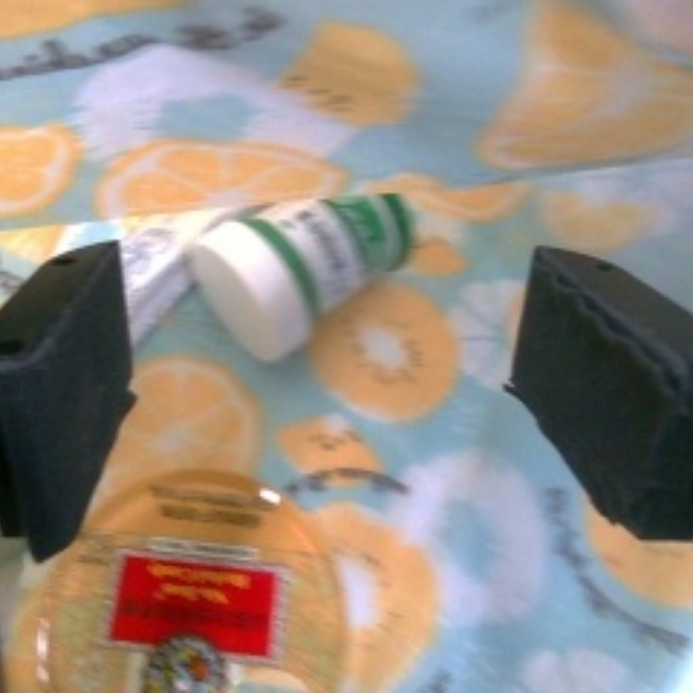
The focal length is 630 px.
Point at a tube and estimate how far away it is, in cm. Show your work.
Pixel: (307, 267)
Opposite edges: (269, 208), (343, 300)
Size in the image = sqrt((343 - 269)^2 + (300 - 208)^2) = 118 px
Actual size ≈ 3.3 cm
Depth = focal length * actual size / size in the image = 630 * 3.3 / 118 = 17.6 cm
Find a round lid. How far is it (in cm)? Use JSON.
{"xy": [192, 599], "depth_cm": 14.2}
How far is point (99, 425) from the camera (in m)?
0.098
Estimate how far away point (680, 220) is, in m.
0.191
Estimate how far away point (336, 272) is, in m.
0.175
